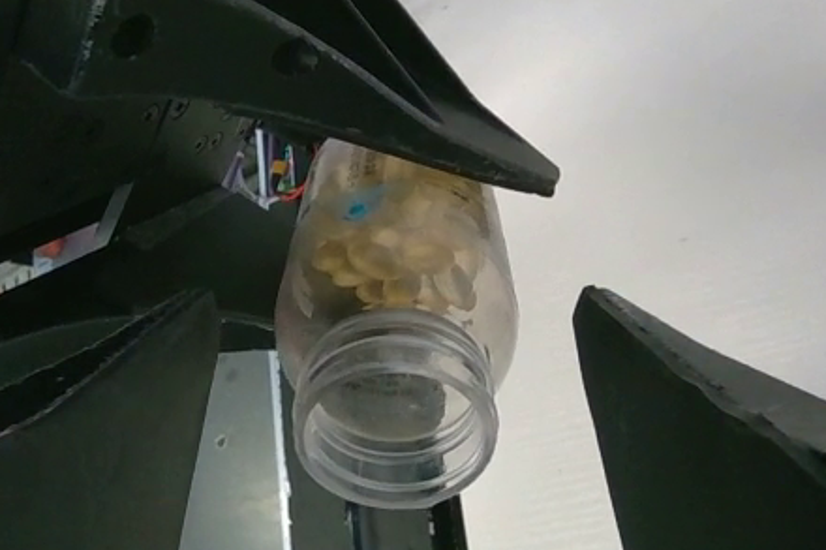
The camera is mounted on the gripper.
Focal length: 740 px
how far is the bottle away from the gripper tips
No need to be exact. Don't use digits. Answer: twenty-one millimetres
